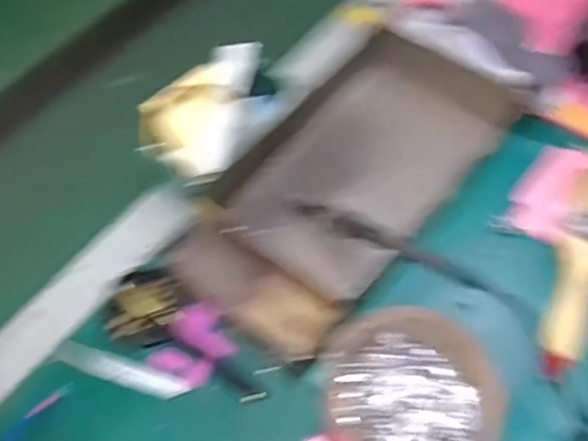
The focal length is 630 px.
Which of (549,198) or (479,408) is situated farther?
(549,198)

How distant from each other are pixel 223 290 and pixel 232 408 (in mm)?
95

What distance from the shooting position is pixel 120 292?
0.530m

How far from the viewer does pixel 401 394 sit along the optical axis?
483 mm

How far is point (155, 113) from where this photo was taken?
54.9cm

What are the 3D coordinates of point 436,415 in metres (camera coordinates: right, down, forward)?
(0.108, 0.148, 0.476)

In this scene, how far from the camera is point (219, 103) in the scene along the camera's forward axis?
0.562 meters

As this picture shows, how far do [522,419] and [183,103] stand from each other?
37.9 cm

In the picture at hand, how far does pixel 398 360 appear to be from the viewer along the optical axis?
502mm

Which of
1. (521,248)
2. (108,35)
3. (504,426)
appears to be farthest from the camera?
(108,35)

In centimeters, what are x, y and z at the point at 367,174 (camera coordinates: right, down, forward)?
(6.7, -4.2, 58.0)

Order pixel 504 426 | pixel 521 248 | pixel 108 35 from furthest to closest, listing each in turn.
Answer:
pixel 108 35 → pixel 521 248 → pixel 504 426

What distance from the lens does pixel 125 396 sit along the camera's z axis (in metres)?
0.500

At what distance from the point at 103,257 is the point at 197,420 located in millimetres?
176

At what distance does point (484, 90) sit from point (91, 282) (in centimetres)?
40.3

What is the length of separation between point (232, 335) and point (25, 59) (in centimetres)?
51.7

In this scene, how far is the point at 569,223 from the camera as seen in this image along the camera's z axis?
1.816 ft

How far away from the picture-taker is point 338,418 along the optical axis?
18.75 inches

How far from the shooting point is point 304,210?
0.548m

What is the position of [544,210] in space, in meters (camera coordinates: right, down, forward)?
(0.226, -0.009, 0.568)

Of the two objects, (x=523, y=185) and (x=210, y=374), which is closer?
(x=210, y=374)

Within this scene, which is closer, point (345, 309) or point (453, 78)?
point (345, 309)

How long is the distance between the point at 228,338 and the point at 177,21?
0.449 m
